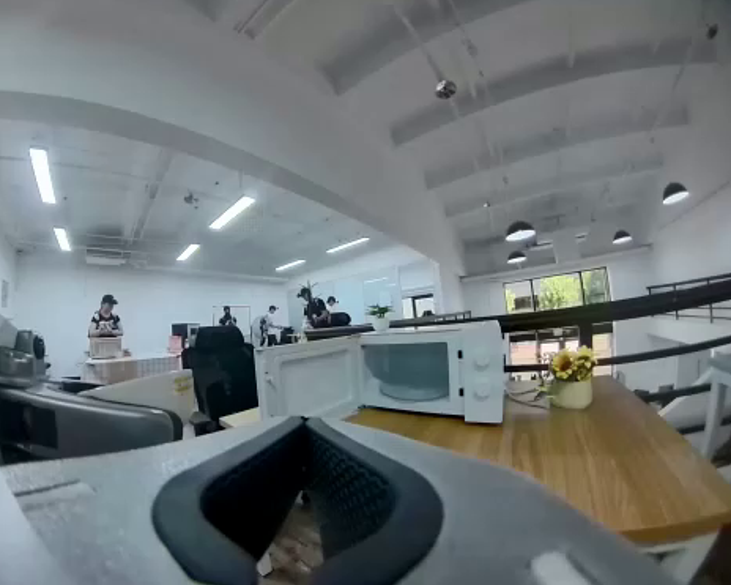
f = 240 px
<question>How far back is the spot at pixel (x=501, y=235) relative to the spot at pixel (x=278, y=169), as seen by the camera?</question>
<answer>Approximately 4.14 m</answer>
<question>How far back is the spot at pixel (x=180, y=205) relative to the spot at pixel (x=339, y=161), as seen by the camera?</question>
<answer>Approximately 1.15 m</answer>
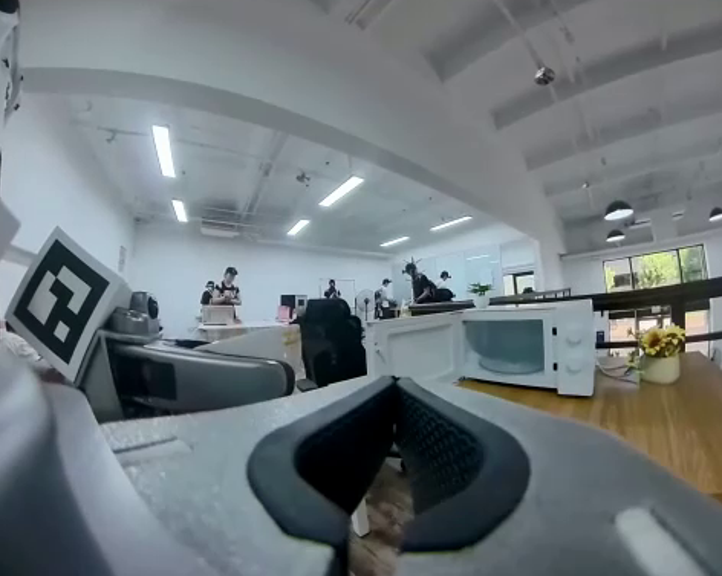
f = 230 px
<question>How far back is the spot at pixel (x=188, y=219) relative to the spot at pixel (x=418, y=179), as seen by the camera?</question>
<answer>Approximately 3.15 m</answer>
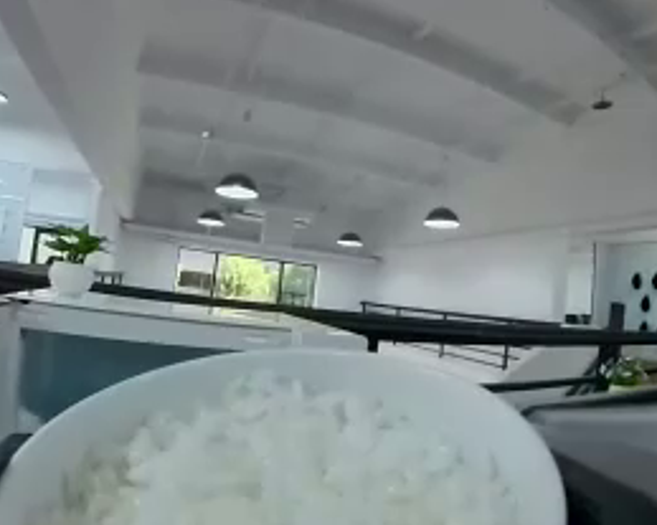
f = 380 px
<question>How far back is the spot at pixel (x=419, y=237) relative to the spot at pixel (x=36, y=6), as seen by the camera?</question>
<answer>Approximately 5.09 m</answer>
